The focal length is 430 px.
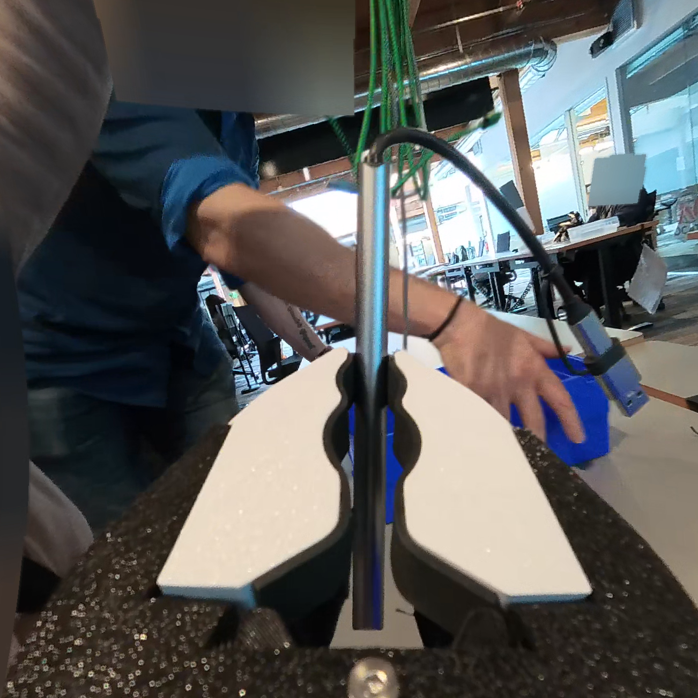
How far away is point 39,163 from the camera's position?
1.162ft

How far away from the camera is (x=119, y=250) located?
2.097 feet

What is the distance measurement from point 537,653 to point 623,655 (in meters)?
0.011

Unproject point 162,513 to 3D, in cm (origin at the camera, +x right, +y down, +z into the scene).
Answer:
(-3.2, 2.9, 7.4)

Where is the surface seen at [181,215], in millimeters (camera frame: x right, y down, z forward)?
(-175, -136, 477)

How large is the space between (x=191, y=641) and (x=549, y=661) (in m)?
0.046

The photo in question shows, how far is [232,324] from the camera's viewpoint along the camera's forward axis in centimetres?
383.8

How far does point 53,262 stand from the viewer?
2.021ft

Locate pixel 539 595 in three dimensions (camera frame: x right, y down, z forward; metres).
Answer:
(0.028, 0.036, 0.059)

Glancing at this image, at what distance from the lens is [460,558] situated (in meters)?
0.064

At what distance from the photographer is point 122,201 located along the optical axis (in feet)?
1.970

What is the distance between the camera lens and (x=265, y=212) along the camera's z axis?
17.36 inches

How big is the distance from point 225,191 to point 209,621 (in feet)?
1.510

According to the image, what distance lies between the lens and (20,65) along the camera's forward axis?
0.321 metres

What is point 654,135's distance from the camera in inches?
192.91
